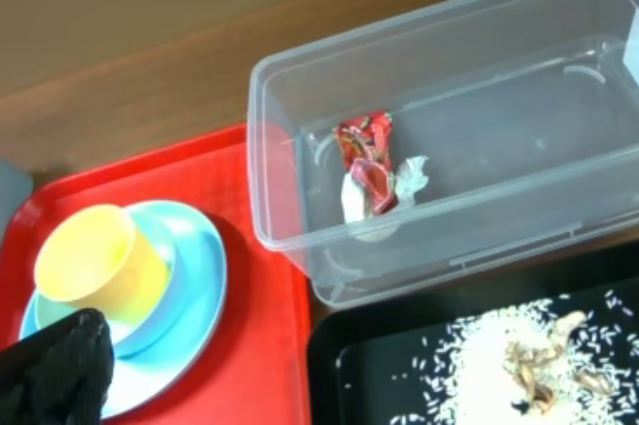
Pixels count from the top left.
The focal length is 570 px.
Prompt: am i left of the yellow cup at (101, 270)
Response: no

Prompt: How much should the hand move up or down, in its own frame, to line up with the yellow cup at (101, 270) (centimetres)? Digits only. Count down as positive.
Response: 18.5

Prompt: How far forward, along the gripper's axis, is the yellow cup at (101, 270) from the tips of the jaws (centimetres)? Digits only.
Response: 24.7

